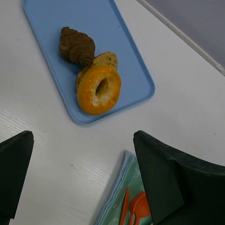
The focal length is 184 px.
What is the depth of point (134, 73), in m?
0.429
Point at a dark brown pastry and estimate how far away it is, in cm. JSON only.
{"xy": [76, 45], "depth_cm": 33.6}
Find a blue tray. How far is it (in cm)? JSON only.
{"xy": [131, 70], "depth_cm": 42.8}
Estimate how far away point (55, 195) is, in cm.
31.5
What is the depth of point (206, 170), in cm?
6.7
